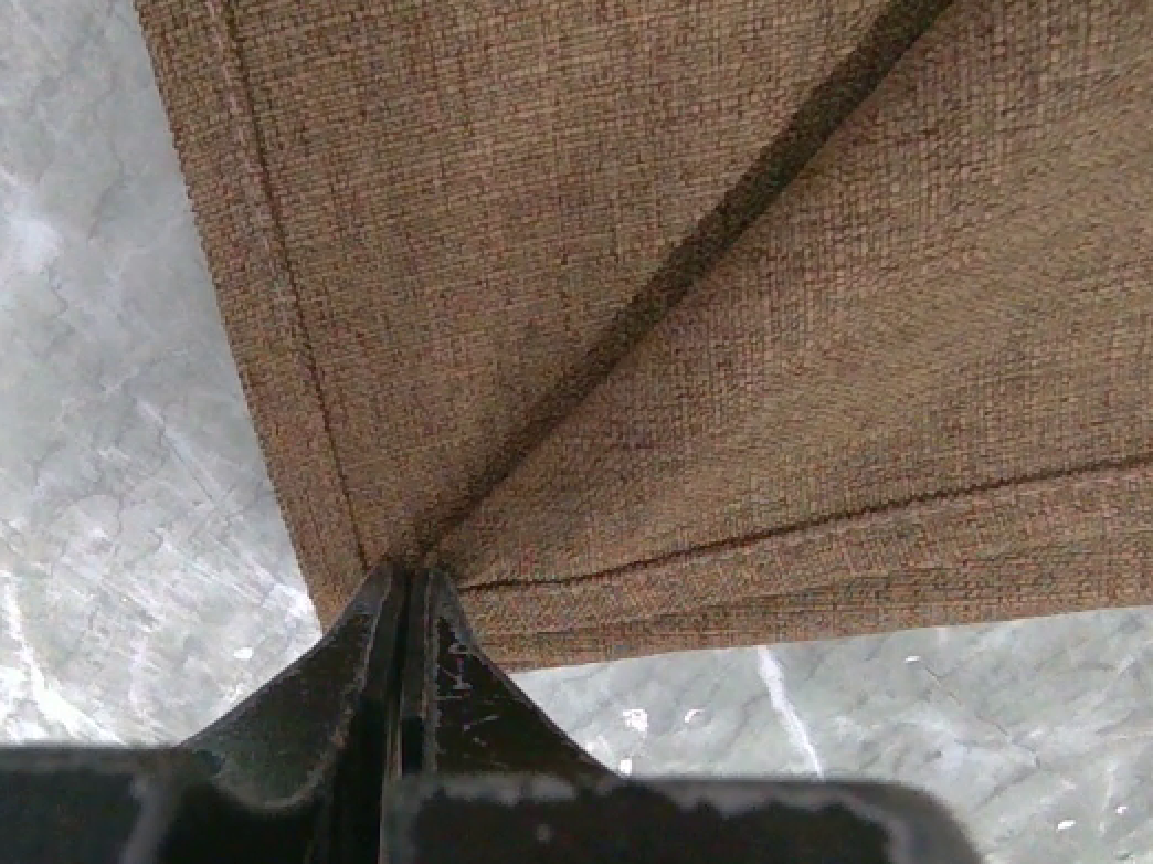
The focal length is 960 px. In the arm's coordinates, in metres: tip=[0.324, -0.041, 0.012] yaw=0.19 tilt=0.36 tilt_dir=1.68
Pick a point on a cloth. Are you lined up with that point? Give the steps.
Cloth: at (802, 275)
Spot straight below the gripper: (414, 567)
Gap right in the picture ≈ 0.049 m
Gap up in the picture ≈ 0.053 m
Picture right, in the arm's axes = (cos(yaw), sin(yaw)) = (cos(0.19), sin(0.19)) = (0.982, 0.189)
Picture up, in the arm's axes = (-sin(yaw), cos(yaw)) = (-0.189, 0.982)
Move = gap right · picture right + gap up · picture up = 0.049 · (0.982, 0.189) + 0.053 · (-0.189, 0.982) = (0.038, 0.061) m
New position = tip + move = (0.324, -0.041) + (0.038, 0.061) = (0.362, 0.020) m
Distance to move = √(0.038² + 0.061²) = 0.072 m
Lined up (within 0.02 m)? 0.072 ≥ 0.02, so no
